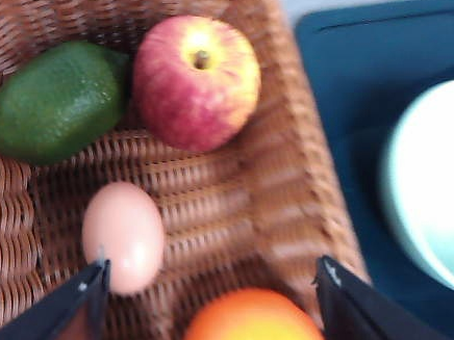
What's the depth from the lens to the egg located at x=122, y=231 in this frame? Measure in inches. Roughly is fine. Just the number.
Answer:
10
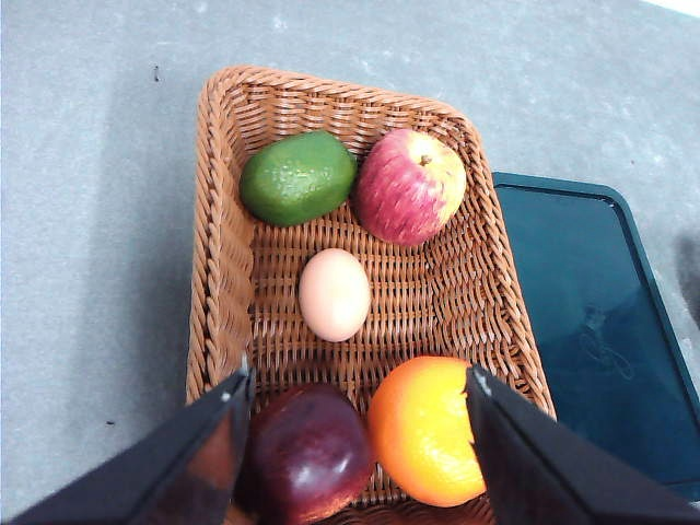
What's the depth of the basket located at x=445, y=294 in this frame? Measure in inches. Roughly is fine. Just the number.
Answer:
14
